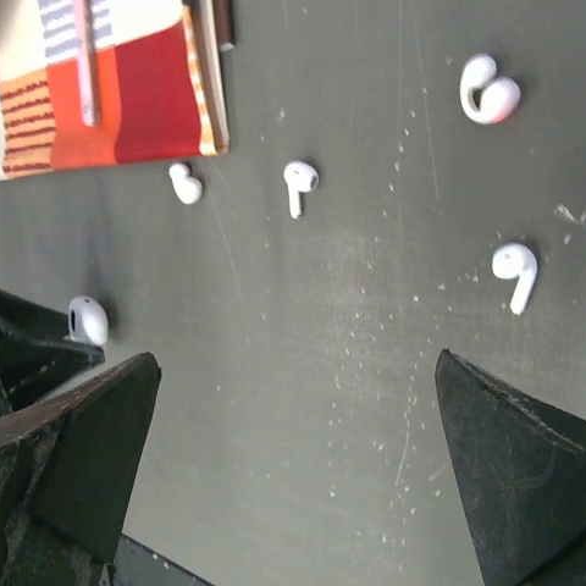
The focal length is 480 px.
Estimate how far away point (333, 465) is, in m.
0.31
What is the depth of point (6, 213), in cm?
49.0
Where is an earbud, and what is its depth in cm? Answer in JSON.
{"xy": [499, 94], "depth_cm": 19.8}
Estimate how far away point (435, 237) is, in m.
0.24
